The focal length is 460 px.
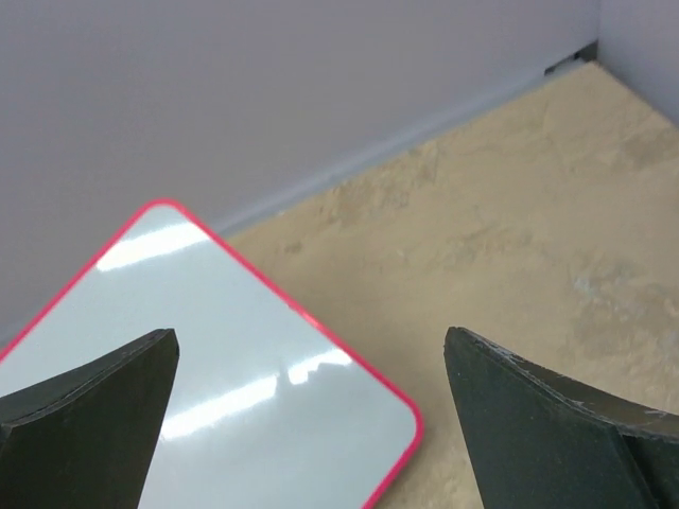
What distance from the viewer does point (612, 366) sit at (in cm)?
35.7

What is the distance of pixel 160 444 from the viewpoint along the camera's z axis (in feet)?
1.17

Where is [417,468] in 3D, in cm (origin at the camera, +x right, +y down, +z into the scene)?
(6.2, 17.1, 36.8)

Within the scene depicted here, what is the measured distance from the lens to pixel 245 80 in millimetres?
498

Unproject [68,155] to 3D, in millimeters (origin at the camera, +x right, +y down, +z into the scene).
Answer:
(-312, -114, 510)

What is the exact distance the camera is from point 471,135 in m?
0.55

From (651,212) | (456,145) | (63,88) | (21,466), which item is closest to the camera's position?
(21,466)

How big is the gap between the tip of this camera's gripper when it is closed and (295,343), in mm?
227

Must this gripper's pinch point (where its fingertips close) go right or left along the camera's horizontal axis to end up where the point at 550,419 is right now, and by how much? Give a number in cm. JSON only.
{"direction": "right", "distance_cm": 4.8}

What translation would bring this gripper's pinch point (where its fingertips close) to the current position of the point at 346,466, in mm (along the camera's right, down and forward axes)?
(15, 133, 202)

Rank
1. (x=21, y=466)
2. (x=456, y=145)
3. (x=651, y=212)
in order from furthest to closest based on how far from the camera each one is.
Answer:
1. (x=456, y=145)
2. (x=651, y=212)
3. (x=21, y=466)

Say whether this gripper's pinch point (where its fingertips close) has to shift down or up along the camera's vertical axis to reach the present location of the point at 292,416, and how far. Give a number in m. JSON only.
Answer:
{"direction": "down", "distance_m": 0.100}

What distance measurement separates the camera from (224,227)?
0.64 m

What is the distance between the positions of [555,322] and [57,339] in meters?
0.42

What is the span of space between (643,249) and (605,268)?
34mm

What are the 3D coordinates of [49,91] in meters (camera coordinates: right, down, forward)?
(-0.298, -0.167, 0.455)

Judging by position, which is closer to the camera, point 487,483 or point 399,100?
point 487,483

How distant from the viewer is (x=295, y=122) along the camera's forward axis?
0.55 m

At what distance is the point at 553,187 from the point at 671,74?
0.16m

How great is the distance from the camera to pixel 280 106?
0.53 meters

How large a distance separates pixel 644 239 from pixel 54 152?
1.968 feet

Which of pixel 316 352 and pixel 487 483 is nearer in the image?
pixel 487 483

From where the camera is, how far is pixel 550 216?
45.0 centimetres

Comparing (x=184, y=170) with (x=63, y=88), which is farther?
(x=184, y=170)

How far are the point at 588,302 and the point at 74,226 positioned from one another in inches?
23.36

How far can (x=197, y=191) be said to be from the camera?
0.59 m

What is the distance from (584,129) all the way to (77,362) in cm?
53.2
